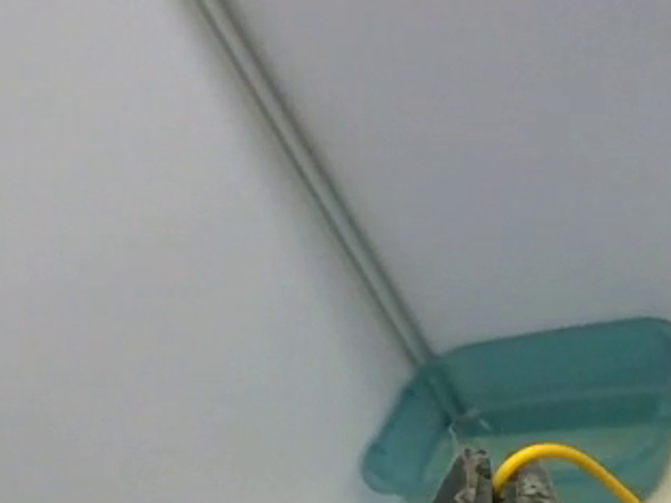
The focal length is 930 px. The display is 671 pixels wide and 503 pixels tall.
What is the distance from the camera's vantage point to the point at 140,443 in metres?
0.86

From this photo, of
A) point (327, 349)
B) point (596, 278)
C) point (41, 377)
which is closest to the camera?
point (41, 377)

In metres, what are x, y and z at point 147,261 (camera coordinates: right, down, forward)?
(-0.170, 0.012, 0.909)

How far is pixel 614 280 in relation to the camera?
38.84 inches

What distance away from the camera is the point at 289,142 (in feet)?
3.50

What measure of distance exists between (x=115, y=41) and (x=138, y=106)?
0.06 meters

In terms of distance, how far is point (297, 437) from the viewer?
1.01m

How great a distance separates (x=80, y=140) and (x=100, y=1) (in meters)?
0.14

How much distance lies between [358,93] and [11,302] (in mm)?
412

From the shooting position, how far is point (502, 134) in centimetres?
95.8

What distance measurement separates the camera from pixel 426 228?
107.3cm

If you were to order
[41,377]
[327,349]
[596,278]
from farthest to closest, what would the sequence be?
[327,349] → [596,278] → [41,377]

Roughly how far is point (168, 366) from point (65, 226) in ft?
0.51

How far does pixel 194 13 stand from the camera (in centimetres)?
101.5

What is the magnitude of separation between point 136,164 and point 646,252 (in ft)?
1.68

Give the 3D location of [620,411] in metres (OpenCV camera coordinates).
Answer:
(0.323, 0.181, 1.012)

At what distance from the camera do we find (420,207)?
1.06m

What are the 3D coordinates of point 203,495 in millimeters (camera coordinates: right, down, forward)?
(-124, 234, 901)

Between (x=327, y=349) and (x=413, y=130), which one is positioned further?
(x=327, y=349)

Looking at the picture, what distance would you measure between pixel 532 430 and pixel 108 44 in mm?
615

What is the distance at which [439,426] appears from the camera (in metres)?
1.16

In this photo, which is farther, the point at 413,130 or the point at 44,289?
the point at 413,130
